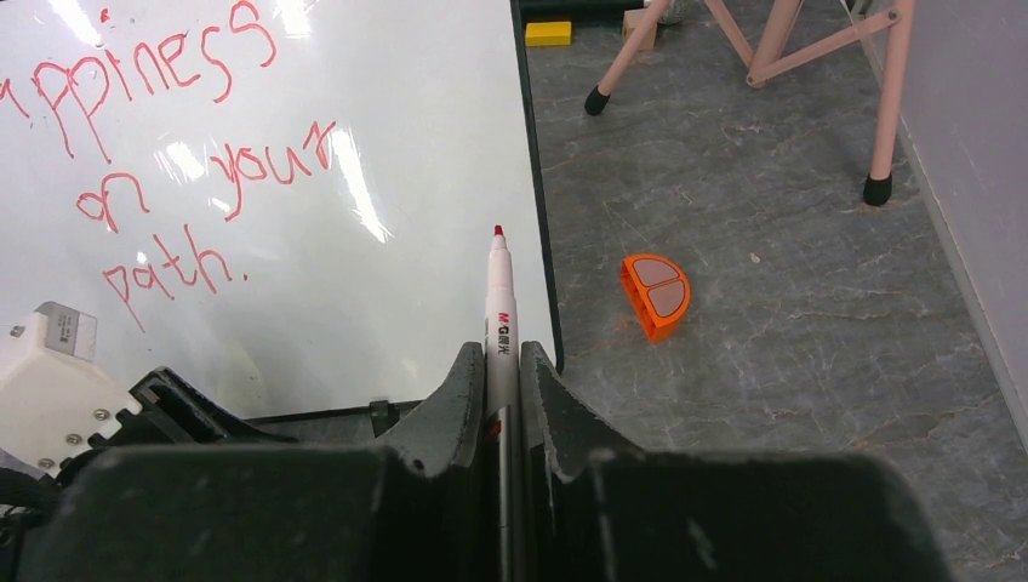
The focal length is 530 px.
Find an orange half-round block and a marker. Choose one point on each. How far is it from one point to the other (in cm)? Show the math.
Orange half-round block: pixel (655, 281), depth ≈ 39.6 cm
Marker: pixel (501, 306), depth ≈ 15.8 cm
Offset across the image ≈ 11.2 cm
Depth offset = 39.6 − 15.8 = 23.8 cm
Distance = √(offset across the image² + depth offset²) = √(11.2² + 23.8²) = 26.3 cm
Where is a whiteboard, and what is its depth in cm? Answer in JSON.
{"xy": [266, 160], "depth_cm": 32.6}
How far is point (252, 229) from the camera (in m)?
0.34
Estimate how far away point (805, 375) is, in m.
0.38
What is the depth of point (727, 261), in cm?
43.5
